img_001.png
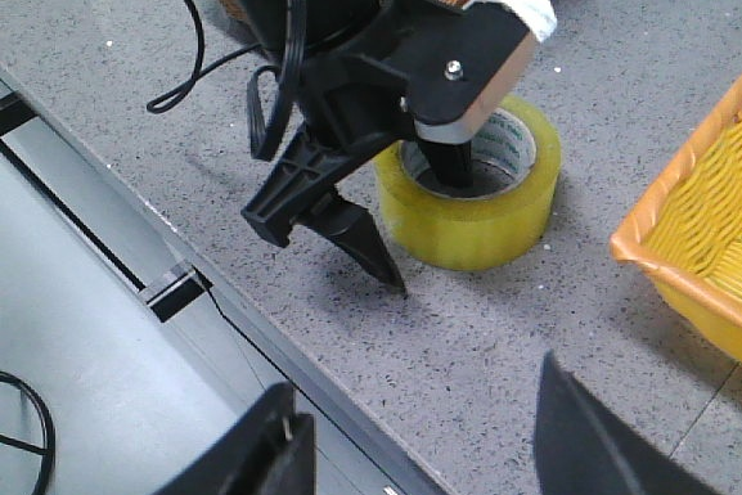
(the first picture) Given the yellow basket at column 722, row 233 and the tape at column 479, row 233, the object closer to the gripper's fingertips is the tape.
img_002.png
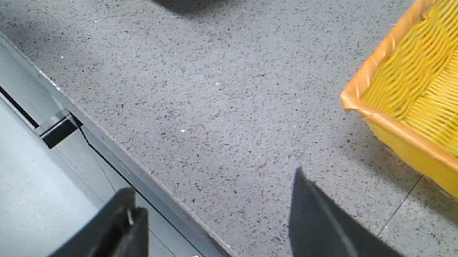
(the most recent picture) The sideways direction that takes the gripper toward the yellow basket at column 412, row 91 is right.
